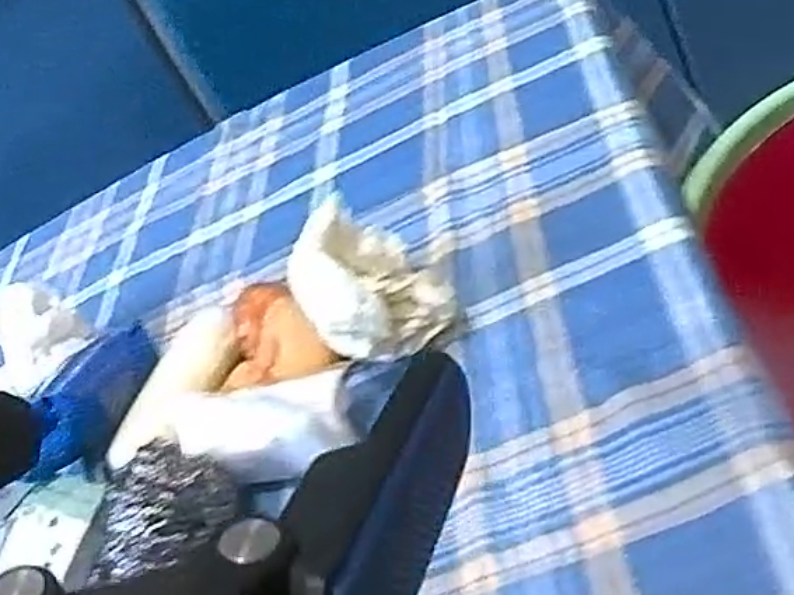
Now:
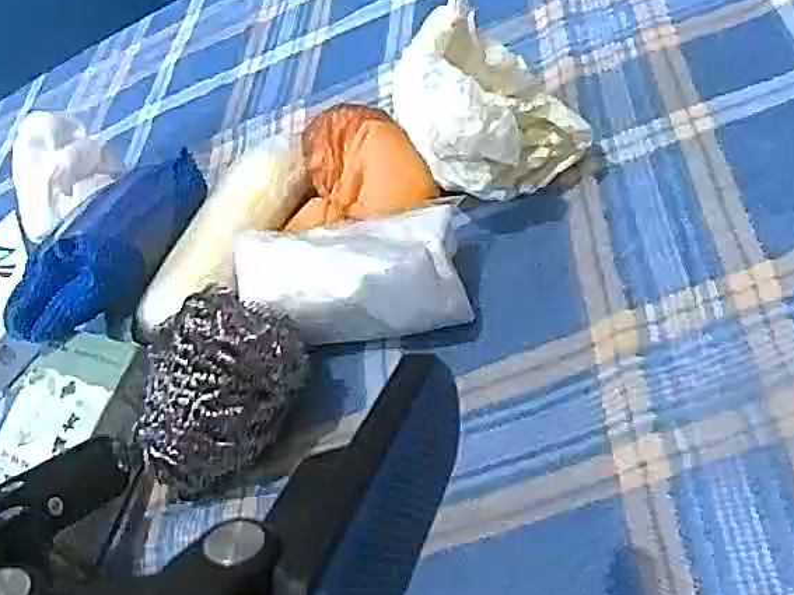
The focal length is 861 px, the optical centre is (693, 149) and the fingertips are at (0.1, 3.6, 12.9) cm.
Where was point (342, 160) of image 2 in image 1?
[262, 330]
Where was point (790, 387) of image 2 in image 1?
[593, 516]
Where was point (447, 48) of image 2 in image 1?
[327, 242]
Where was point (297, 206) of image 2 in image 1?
[230, 368]
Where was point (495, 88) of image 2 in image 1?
[368, 273]
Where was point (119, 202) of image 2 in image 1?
[88, 365]
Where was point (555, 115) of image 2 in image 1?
[420, 292]
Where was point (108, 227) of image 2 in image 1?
[79, 386]
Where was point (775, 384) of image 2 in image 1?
[582, 514]
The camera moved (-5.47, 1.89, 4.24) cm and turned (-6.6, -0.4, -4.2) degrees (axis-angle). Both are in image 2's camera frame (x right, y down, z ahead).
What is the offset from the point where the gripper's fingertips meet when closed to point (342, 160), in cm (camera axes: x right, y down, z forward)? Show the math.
Match in image 1: (262, 330)
Lens distortion: too large to triangulate
Depth ≈ 26.4 cm
Right of the camera ≈ -11.4 cm
Down from the camera ≈ 0.4 cm
From the fingertips = (right, down, depth) - fingertips = (-11.4, 0.4, 26.4) - (0.1, 3.6, 12.9) = (-11.5, -3.2, 13.5) cm
Between the fingers? no
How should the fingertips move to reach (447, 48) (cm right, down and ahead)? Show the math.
Match in image 1: (327, 242)
Lens distortion: too large to triangulate
Depth ≈ 23.0 cm
Right of the camera ≈ -6.8 cm
Down from the camera ≈ -2.8 cm
From the fingertips = (right, down, depth) - fingertips = (-6.8, -2.8, 23.0) - (0.1, 3.6, 12.9) = (-6.9, -6.4, 10.1) cm
Between the fingers? no
